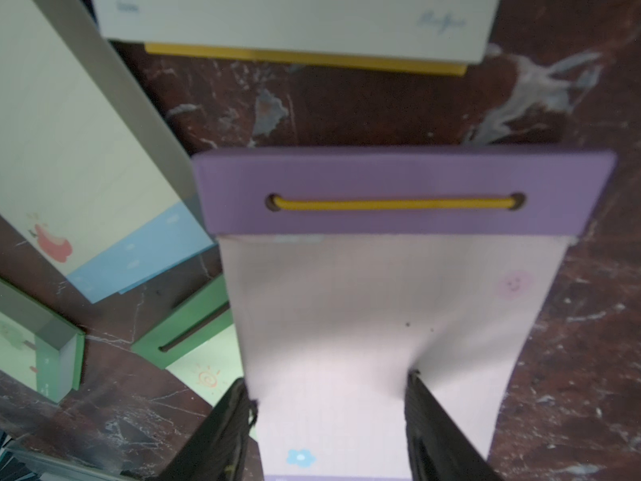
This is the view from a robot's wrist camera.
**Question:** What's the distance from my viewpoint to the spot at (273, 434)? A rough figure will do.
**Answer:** 11 cm.

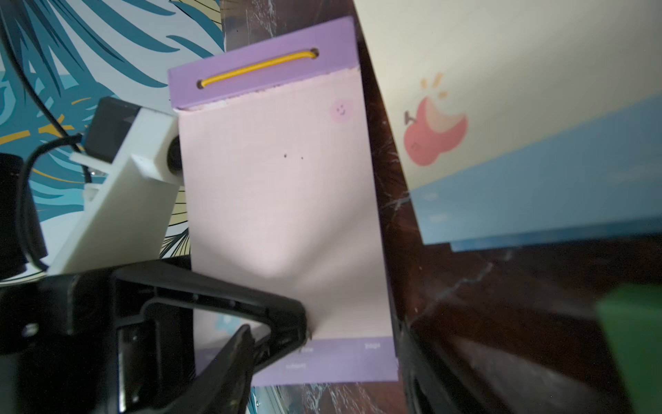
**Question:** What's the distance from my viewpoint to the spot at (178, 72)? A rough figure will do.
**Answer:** 11 cm.

